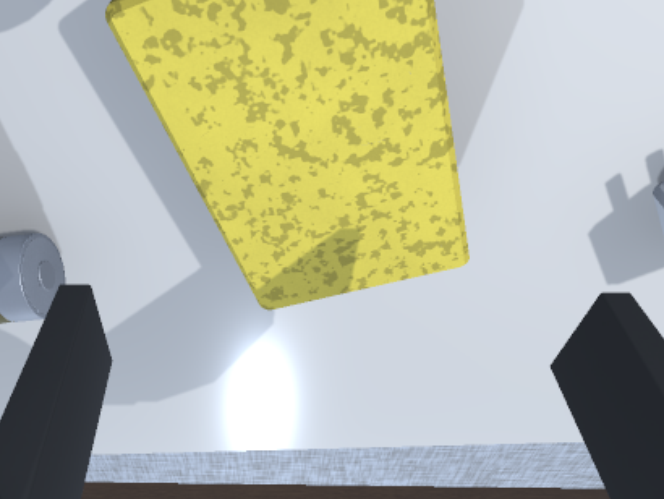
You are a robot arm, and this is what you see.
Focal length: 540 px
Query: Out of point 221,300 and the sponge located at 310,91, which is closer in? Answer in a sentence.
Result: The sponge located at 310,91 is nearer the lens.
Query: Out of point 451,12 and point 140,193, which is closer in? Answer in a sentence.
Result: Point 451,12 is nearer the lens.
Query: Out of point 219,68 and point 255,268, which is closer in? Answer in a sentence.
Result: Point 219,68 is nearer the lens.
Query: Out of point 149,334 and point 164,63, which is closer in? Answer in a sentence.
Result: Point 164,63 is nearer the lens.
